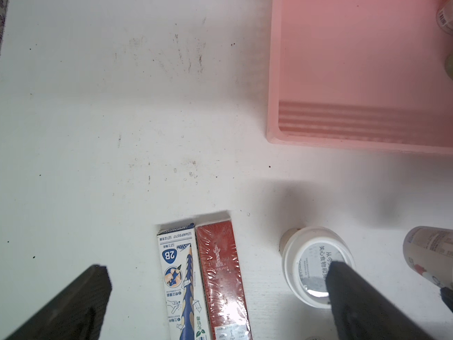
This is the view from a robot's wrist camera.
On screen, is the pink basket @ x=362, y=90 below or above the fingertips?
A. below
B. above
B
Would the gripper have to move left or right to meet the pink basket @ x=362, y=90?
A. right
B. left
A
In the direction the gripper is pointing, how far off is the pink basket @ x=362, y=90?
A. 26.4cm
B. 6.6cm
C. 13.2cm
A
